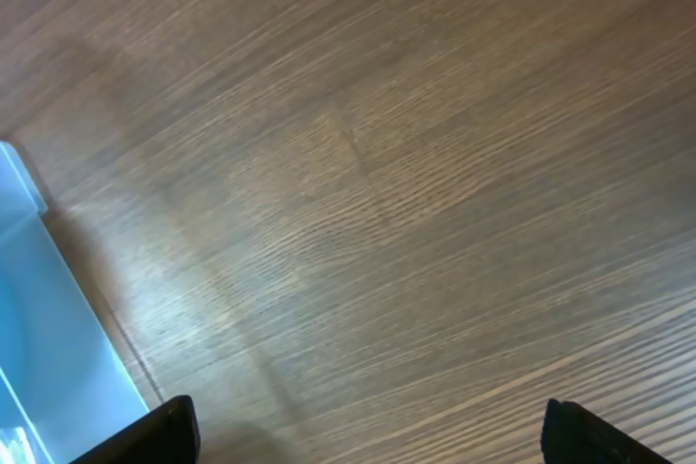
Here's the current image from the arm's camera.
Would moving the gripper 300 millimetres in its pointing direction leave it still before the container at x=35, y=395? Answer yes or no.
no
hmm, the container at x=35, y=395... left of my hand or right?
left
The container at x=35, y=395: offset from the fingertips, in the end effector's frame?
left 205 millimetres, then down 119 millimetres, then forward 137 millimetres
